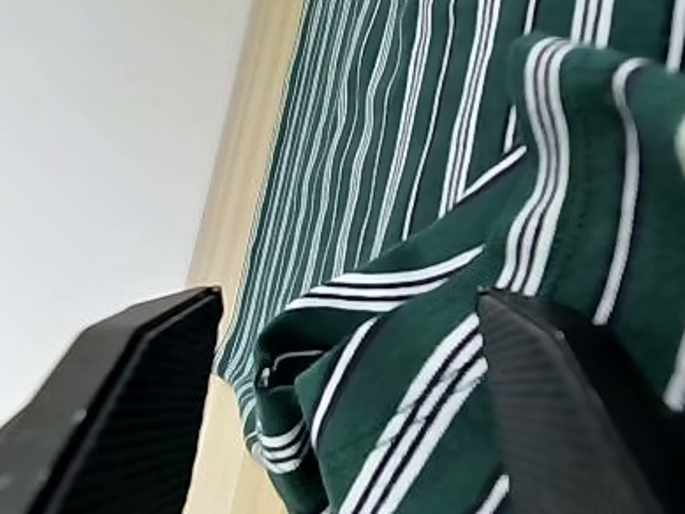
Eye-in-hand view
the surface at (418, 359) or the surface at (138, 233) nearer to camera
That would be the surface at (418, 359).
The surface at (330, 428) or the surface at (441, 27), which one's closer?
The surface at (330, 428), it seems.
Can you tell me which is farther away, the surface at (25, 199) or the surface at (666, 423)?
The surface at (25, 199) is the farther one.
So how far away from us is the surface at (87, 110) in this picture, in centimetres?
I'd estimate 64.0 cm.
